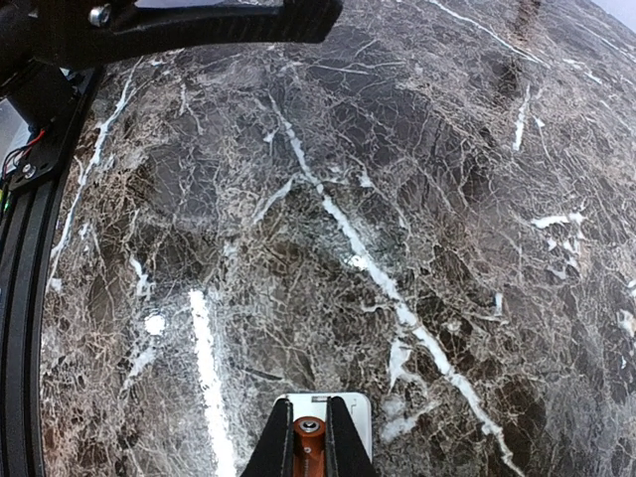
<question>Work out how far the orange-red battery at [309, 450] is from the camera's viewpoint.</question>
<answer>Depth: 3.6 inches.</answer>
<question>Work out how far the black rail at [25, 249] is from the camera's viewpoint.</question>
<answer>Depth: 7.9 inches.</answer>
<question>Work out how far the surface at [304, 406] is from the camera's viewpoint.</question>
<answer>Depth: 5.0 inches.</answer>
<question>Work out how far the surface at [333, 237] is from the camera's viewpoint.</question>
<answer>Depth: 6.7 inches.</answer>
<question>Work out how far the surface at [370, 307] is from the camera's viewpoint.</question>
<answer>Depth: 5.9 inches.</answer>
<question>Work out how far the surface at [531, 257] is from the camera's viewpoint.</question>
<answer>Depth: 5.8 inches.</answer>
